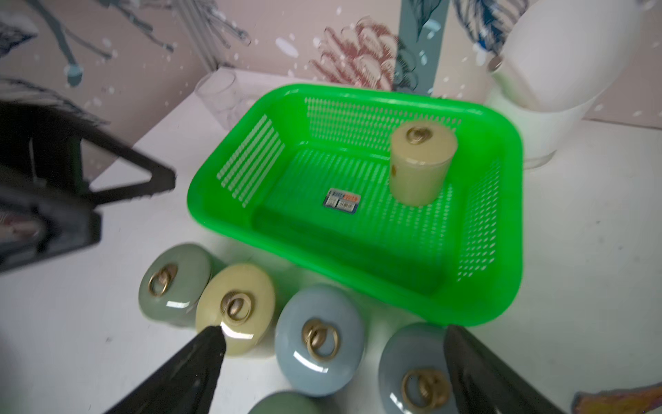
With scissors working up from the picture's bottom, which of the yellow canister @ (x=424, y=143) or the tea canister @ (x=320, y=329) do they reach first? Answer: the tea canister
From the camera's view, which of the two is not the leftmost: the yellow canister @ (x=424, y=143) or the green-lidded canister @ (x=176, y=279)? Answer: the yellow canister
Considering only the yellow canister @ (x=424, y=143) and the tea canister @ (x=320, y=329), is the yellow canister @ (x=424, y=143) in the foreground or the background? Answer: the background
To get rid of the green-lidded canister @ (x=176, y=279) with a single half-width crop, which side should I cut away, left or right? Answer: left
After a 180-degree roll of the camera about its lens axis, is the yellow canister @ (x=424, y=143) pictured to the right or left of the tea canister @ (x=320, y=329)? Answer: left
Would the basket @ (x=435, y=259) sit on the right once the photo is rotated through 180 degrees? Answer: no
